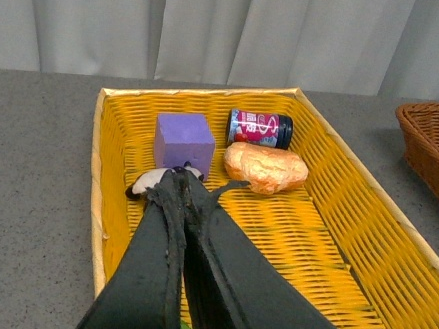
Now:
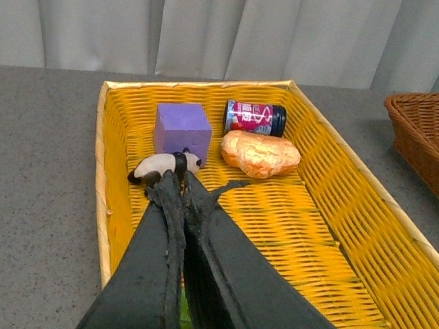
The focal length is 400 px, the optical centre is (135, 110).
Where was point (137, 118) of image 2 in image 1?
[136, 127]
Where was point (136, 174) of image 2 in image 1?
[134, 190]
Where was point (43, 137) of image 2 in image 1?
[37, 147]
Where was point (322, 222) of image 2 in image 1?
[331, 242]
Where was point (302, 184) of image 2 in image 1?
[310, 200]
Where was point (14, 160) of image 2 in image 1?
[6, 172]
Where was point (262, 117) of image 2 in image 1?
[267, 128]
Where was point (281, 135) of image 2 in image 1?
[287, 147]
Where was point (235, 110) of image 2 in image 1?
[239, 120]
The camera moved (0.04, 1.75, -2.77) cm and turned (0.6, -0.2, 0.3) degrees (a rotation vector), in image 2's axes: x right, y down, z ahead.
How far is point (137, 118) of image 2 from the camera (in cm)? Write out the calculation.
Match in image 1: (136, 127)
Lens distortion: small
Without the rotation = (136, 127) rotated by (-0.6, 0.2, -0.3) degrees = (137, 131)
Shift in y = 131 - 118 = 13 px
Pixels from centre = 131 - 110 = 21 px
Depth = (focal length · move down - pixels from centre · move ahead) / shift = (400 · 1.75 - 21 · (-2.77)) / 13 = (700 - (-58.17)) / 13 = 758.17 / 13 = 58.3 cm
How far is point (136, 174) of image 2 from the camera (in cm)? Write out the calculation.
Match in image 1: (134, 190)
Lens distortion: small
Without the rotation = (134, 190) rotated by (-0.6, 0.2, -0.3) degrees = (136, 194)
Shift in y = 194 - 174 = 20 px
Pixels from centre = 194 - 110 = 84 px
Depth = (focal length · move down - pixels from centre · move ahead) / shift = (400 · 1.75 - 84 · (-2.77)) / 20 = (700 - (-232.68)) / 20 = 932.68 / 20 = 46.6 cm
